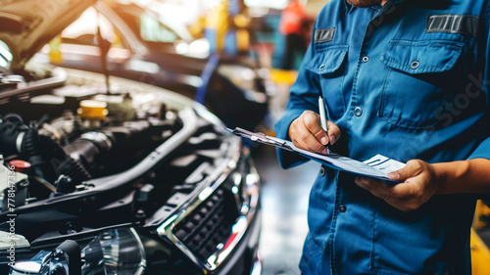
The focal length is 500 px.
Give the depth of the point at [63, 161] relative to the camera.
Answer: 118.4 centimetres
So how far away from us is the white pen @ [323, 118] in this picture?
Answer: 90.1 centimetres
How far away does the metal clipboard clip sit from the point where this was shot?
Answer: 85.8 centimetres
I'd like the distance from the camera to the point at [429, 180].
Answer: 75.1 centimetres
From the camera's point of view, is the point at [436, 116] more than 200 centimetres away? Return a boolean.
Answer: false
Tell me how far into the scene the point at [396, 227] sits, measured from the camera.
Answer: 84.3 centimetres
So how far is the metal clipboard clip @ [260, 138] from the point at [436, 116]?
Answer: 28.8 centimetres
